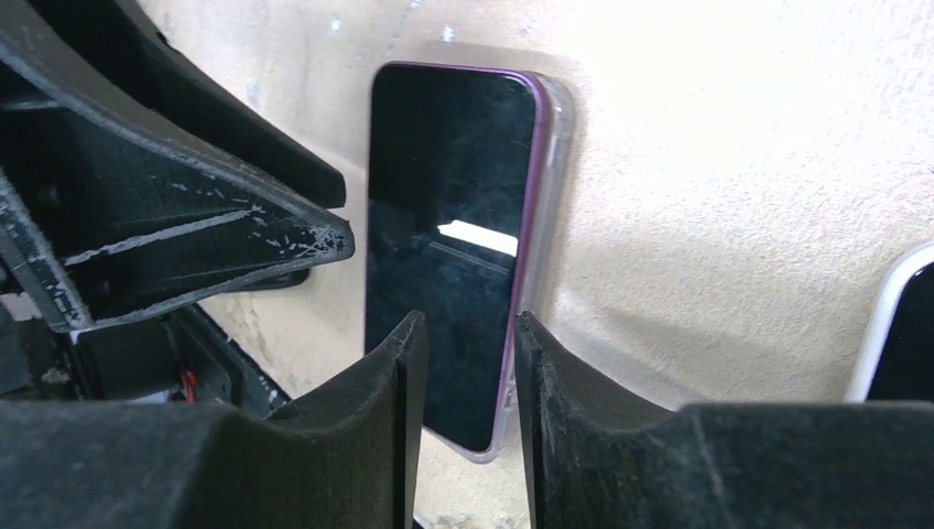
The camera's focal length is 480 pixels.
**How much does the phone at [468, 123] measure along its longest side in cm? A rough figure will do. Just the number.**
14

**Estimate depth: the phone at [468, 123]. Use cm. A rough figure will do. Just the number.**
16

